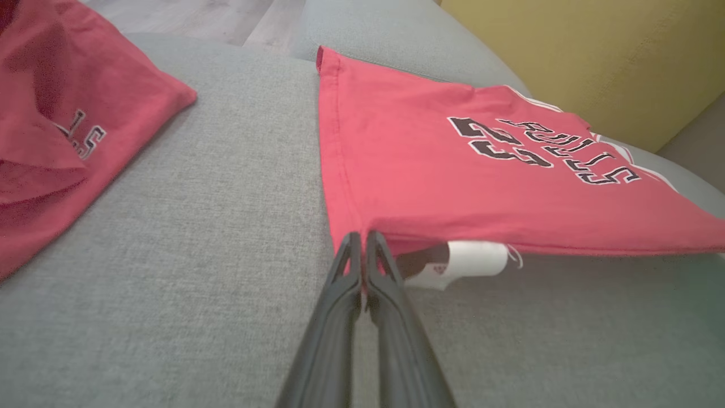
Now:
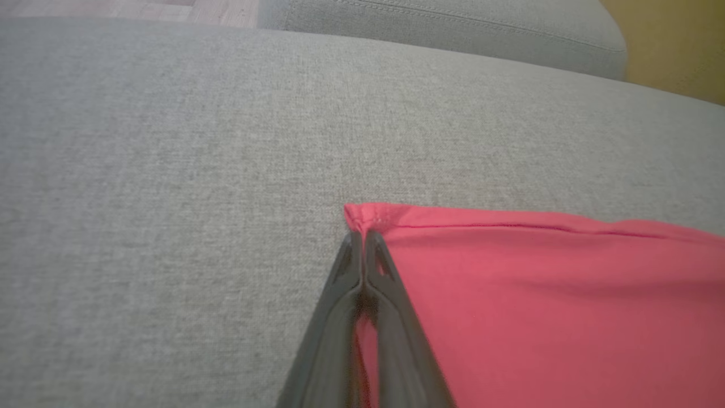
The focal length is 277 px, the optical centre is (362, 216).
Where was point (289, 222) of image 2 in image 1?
[313, 102]
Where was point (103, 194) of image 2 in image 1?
[241, 84]
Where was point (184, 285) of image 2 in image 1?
[274, 108]
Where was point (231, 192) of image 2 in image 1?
[290, 92]
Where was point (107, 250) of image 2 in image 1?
[245, 96]
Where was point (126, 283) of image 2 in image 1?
[253, 104]
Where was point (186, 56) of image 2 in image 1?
[267, 56]
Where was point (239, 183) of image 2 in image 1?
[294, 91]
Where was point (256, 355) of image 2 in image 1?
[300, 125]
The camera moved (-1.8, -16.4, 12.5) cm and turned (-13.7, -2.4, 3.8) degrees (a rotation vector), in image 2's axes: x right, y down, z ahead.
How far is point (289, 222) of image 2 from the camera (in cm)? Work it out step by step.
In image 1: (313, 102)
Lens distortion: small
Corrected for the turn = (313, 102) rotated by (13.7, 2.4, -3.8) degrees = (308, 19)
Parallax in y = 19 - 222 = -203 px
Pixels from centre = 19 - 216 = -197 px
Depth = (focal length * move down - pixels from centre * move ahead) / parallax = (277 * (-16.4) - (-197) * 12.5) / (-203) = (-4542.8 - (-2462.5)) / (-203) = -2080.3 / (-203) = 10.2 cm
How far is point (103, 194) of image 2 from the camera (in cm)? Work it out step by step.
In image 1: (241, 84)
Lens distortion: too large to triangulate
Depth by eye: about 9.8 cm
